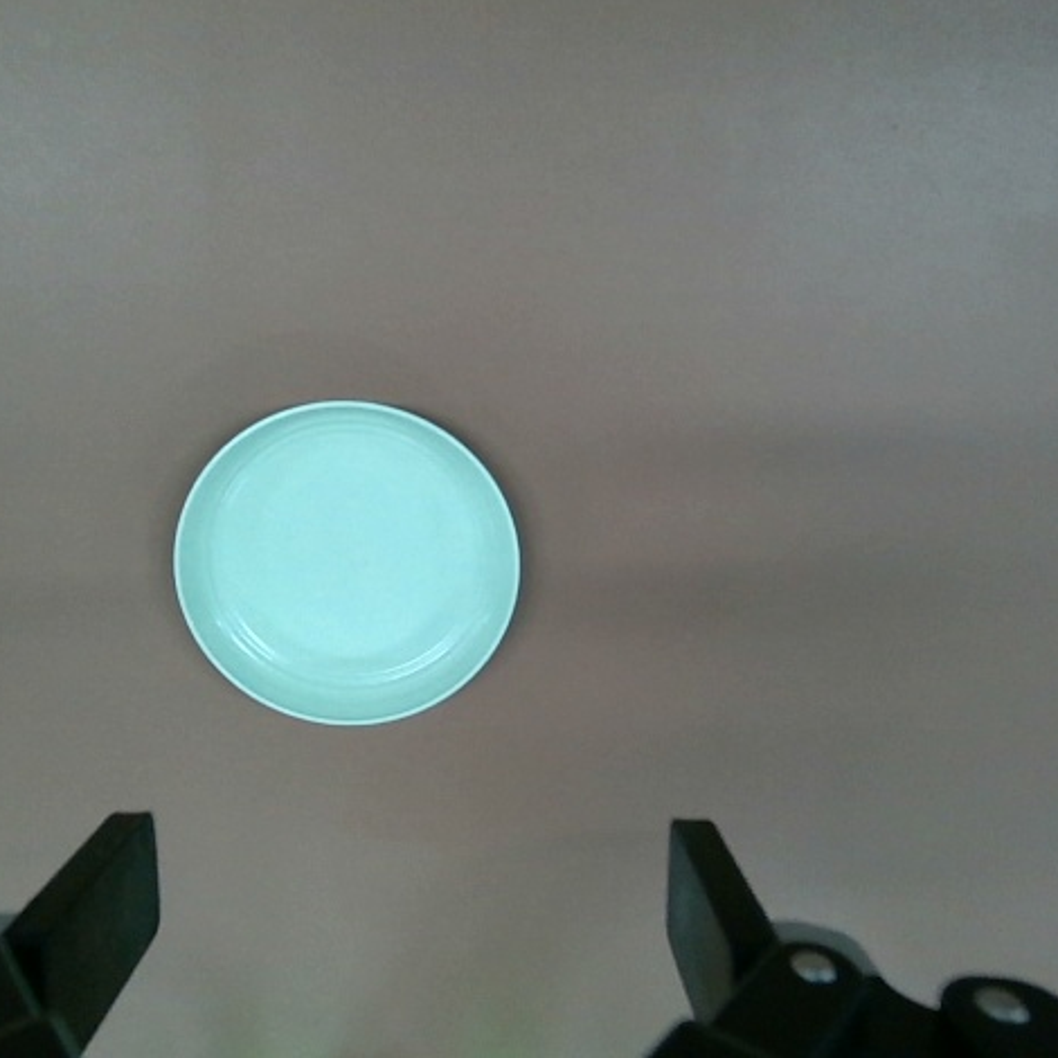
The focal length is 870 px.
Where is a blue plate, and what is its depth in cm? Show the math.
Position in the image: (345, 552)
Edge pixels: (174, 562), (518, 562)
Size in the image = 518 − 174 = 344 px
Physical size ≈ 19.7 cm
Depth = focal length × physical size / size in the image = 870 × 19.7 / 344 = 49.8 cm
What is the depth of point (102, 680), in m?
0.540
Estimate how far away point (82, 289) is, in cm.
47.2
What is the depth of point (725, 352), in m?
0.501
